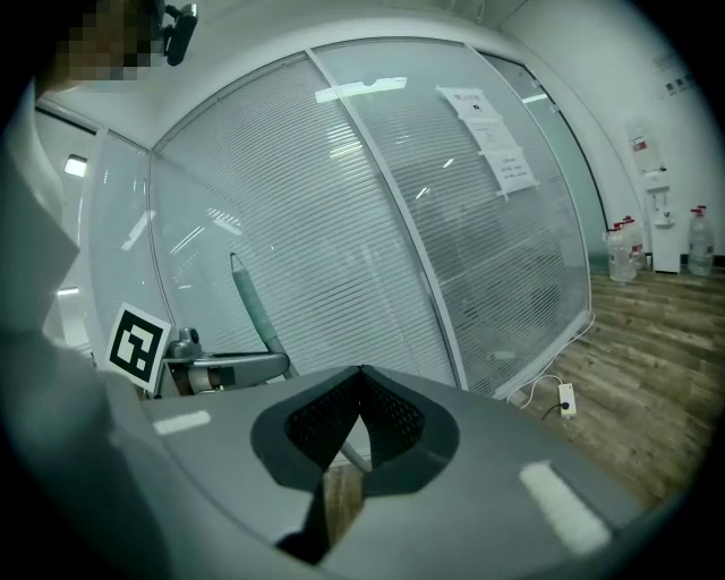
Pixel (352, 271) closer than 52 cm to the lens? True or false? False.
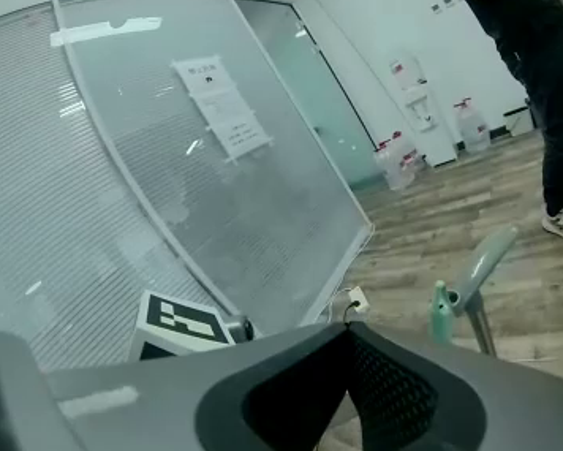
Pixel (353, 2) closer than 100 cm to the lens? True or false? False.
